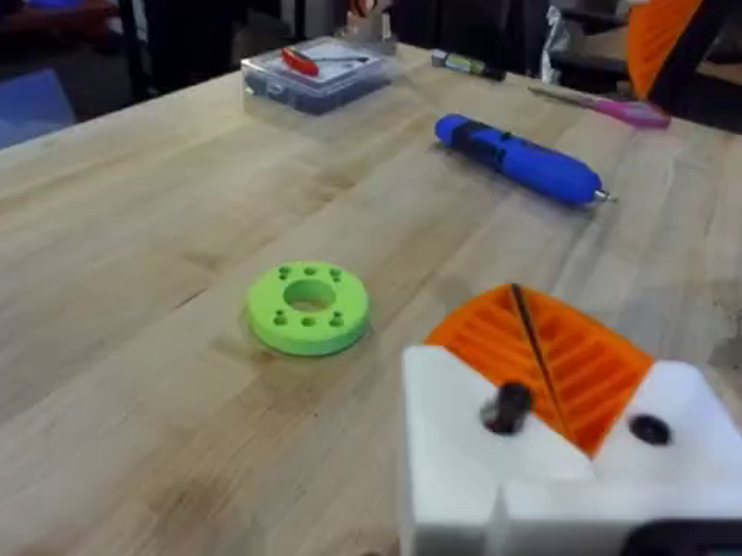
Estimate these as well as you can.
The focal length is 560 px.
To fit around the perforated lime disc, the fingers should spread 3.4 in.
